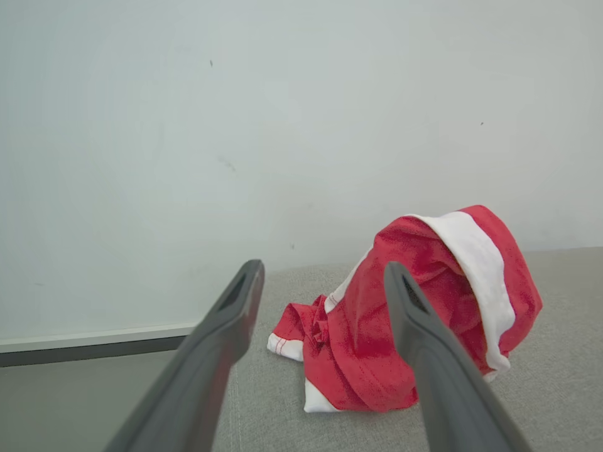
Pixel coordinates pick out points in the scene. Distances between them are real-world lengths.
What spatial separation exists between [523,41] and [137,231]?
2.766ft

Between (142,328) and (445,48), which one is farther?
(142,328)

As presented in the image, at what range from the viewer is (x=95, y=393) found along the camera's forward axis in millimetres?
602

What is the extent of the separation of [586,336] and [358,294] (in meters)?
0.258

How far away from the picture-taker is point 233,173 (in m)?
0.592

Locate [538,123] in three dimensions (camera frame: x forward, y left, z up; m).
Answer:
(0.668, -0.543, 0.239)

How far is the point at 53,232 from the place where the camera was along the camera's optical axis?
568 millimetres

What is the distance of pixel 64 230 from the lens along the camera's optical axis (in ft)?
1.872

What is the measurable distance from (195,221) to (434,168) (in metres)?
0.515

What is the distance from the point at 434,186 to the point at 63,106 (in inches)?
27.57

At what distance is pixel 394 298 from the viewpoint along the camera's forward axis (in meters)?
0.090

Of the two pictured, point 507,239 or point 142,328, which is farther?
point 142,328

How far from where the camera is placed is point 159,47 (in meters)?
0.498

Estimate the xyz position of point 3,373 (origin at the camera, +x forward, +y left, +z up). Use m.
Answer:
(0.628, 0.621, -0.305)

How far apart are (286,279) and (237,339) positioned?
0.325 meters

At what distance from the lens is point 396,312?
0.283 ft

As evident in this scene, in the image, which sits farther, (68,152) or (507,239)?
(68,152)

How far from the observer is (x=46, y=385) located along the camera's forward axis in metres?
0.611

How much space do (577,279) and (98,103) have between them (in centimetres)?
74.9

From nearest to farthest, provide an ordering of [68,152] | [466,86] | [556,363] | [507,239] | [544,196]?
[507,239] → [556,363] → [68,152] → [466,86] → [544,196]

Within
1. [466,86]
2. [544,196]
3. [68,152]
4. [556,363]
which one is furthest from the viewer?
[544,196]

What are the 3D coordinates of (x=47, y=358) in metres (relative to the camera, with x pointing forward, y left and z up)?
(0.657, 0.546, -0.285)

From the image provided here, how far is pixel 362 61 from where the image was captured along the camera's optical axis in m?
0.558
